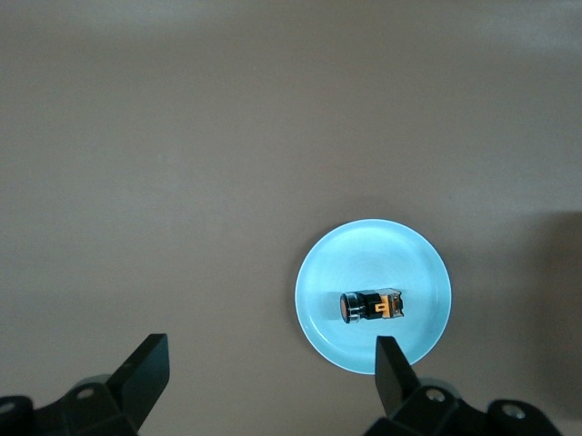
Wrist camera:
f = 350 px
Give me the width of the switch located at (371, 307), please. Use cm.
3.0
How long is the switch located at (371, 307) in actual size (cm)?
7.0
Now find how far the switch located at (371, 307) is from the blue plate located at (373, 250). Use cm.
7.2
